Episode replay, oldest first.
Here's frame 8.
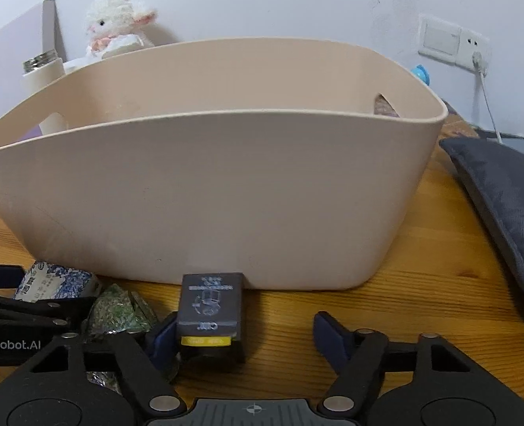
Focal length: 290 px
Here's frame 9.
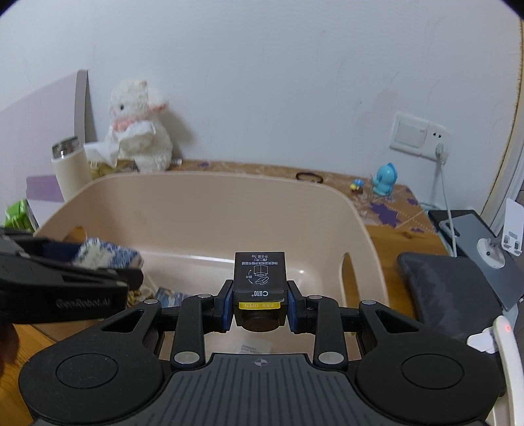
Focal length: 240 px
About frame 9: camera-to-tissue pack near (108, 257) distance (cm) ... 18
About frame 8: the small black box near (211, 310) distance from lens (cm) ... 13
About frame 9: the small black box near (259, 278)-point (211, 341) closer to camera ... small black box near (259, 278)
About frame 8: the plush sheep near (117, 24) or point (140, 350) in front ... point (140, 350)
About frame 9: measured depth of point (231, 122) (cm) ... 52
